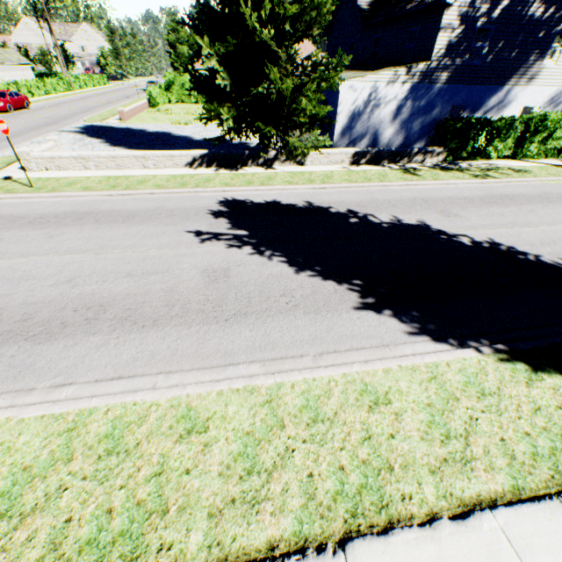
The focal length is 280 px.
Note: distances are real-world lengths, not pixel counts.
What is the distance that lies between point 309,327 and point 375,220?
18.3 feet

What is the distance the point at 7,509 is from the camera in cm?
308

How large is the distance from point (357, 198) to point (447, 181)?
5.03m

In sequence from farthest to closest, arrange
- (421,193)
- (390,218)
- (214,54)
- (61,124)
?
(61,124) → (421,193) → (214,54) → (390,218)

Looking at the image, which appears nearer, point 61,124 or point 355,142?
point 355,142

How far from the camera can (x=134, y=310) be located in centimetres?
576

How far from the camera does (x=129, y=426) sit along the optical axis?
3816mm

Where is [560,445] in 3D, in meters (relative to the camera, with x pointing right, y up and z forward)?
(3.74, -2.20, 3.76)

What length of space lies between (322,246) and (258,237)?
75.0 inches

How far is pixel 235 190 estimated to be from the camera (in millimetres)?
11406

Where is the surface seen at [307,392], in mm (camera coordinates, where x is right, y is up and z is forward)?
(407, -1703, 4273)

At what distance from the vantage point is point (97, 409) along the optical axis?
3988 millimetres

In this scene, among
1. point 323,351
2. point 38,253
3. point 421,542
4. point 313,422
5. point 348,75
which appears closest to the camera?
point 421,542

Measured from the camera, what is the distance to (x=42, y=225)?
8.62m

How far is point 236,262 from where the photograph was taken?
723 centimetres

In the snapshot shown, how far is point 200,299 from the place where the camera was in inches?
240

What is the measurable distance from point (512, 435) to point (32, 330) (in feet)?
26.4

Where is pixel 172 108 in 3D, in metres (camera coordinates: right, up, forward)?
(-12.45, 19.80, 32.25)

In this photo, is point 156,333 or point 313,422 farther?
point 156,333

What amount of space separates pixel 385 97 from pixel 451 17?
14.6ft

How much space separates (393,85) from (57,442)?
20.2 metres

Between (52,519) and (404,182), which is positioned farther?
(404,182)

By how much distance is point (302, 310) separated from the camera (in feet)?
19.3
